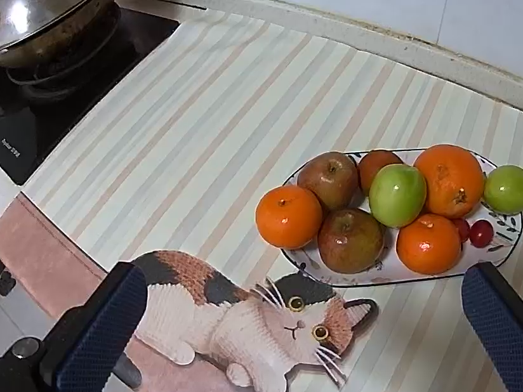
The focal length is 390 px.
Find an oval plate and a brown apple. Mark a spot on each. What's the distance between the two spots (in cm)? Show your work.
Oval plate: at (386, 271), depth ≈ 37.7 cm
Brown apple: at (329, 174), depth ≈ 38.2 cm
Offset in the image plane ≈ 11.5 cm
Depth offset = 38.2 − 37.7 = 0.5 cm
Distance = √(offset in the image plane² + depth offset²) = √(11.5² + 0.5²) = 11.5 cm
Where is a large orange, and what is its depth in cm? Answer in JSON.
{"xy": [452, 171], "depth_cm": 36.4}
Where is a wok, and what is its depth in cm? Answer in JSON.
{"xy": [54, 14], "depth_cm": 45.0}
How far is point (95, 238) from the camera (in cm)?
42.0
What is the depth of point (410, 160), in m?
0.437
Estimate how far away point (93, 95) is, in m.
0.565
